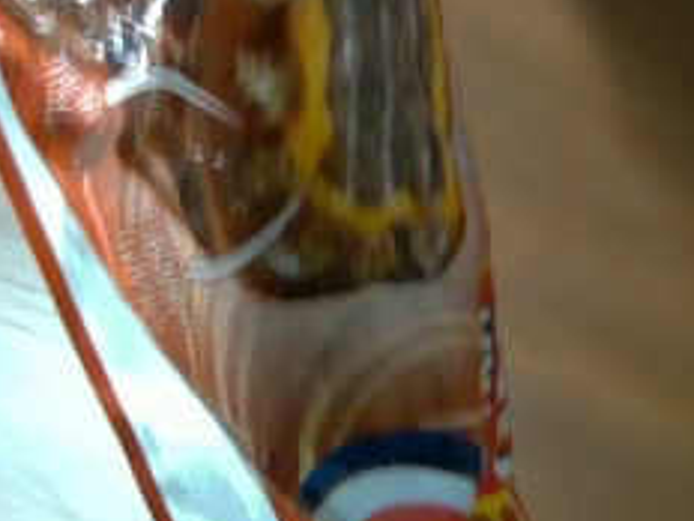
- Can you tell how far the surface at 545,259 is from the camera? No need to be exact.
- Around 216 millimetres.
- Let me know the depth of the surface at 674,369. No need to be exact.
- Estimated at 222 millimetres.
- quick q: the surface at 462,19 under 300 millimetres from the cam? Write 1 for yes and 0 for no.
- 1
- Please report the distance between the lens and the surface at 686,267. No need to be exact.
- The depth is 215 millimetres.
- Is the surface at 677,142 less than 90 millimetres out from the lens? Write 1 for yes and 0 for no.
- 0
